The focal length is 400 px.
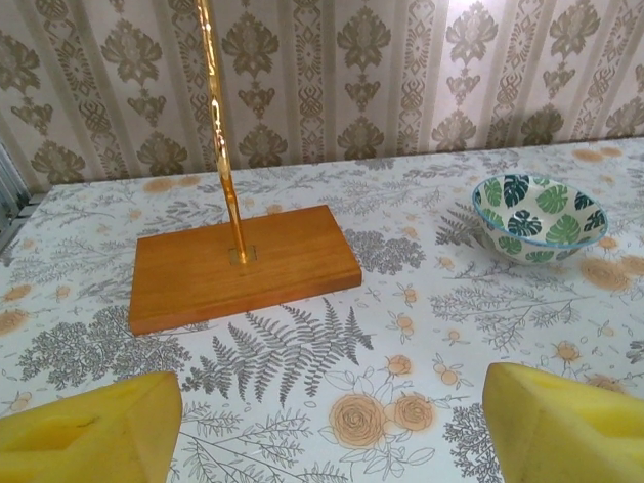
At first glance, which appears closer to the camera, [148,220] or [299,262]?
[299,262]

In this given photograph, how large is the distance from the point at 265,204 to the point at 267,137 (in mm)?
119

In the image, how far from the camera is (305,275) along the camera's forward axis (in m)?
0.38

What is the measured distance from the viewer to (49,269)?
41.9 cm

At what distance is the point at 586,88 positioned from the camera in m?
0.57

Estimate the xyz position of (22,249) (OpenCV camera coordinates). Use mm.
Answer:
(-339, 9, 448)

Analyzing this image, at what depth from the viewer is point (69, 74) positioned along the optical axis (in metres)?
0.48

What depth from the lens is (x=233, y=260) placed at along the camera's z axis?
395 millimetres

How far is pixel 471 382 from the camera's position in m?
0.31

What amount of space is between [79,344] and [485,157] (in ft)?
1.81

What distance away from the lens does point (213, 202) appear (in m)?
0.51

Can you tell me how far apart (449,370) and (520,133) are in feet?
1.47

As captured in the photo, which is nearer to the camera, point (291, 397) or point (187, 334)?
point (291, 397)

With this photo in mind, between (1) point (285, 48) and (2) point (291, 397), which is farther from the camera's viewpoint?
(1) point (285, 48)

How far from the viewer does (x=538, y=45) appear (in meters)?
0.53

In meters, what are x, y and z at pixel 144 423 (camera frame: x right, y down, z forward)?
(-0.035, 0.036, 0.078)

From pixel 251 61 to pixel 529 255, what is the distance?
1.287ft

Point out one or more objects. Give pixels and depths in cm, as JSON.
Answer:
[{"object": "patterned table", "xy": [301, 405], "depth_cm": 29.6}, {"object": "bowl", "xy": [538, 216], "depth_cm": 43.5}]
